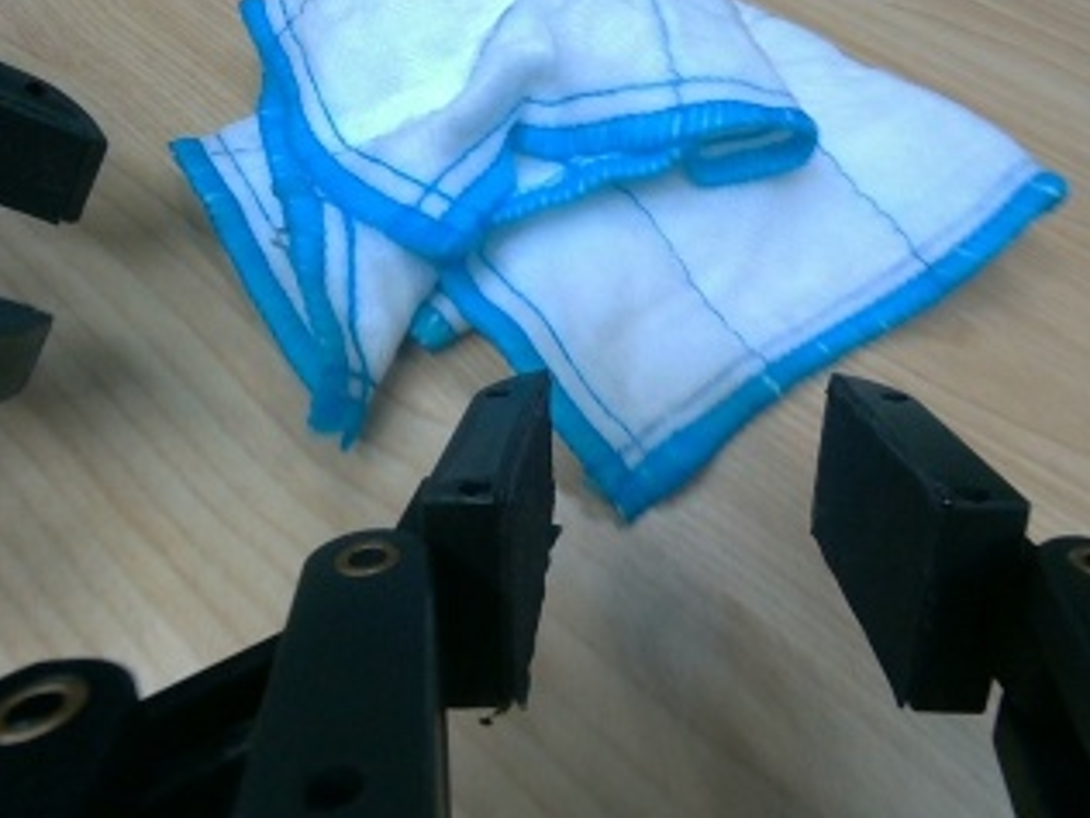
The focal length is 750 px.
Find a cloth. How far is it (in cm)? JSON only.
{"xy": [670, 250], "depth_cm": 15.9}
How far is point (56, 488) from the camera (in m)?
0.136
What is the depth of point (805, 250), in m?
0.168
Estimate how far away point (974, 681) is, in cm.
7.6
